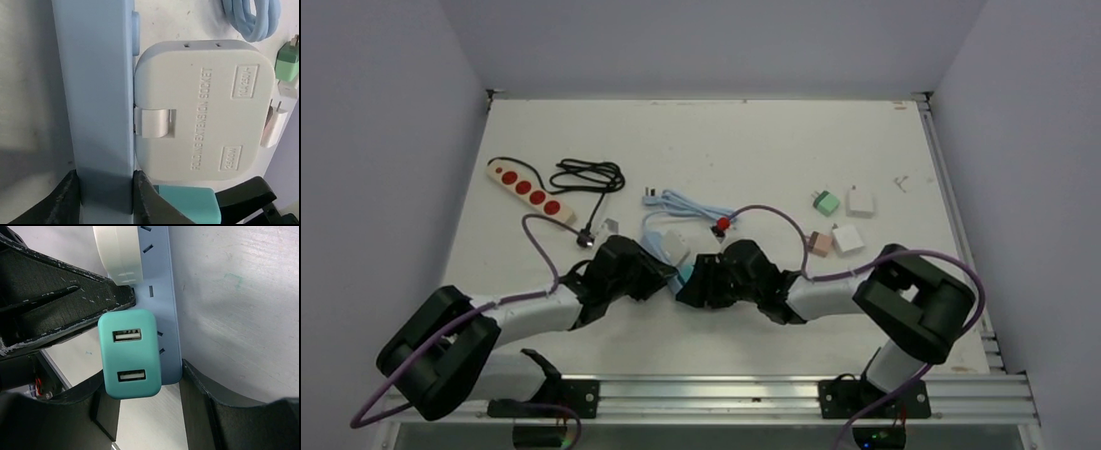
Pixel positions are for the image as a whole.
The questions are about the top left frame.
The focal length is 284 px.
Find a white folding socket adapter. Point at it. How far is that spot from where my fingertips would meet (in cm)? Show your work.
Where the fingertips would meet: at (109, 175), depth ≈ 14.8 cm
White folding socket adapter: at (200, 119), depth ≈ 12.7 cm
Ahead = object depth − fingertip depth = 12.7 − 14.8 = -2.1 cm
Right of the fingertips ≈ 4.2 cm
Down from the fingertips ≈ -2.9 cm
Total distance = √(ahead² + right² + down²) = √((-2.1)² + 4.2² + (-2.9)²) = 5.5 cm
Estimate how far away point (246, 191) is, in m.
0.21
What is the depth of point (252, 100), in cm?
12.4
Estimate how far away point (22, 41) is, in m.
0.12
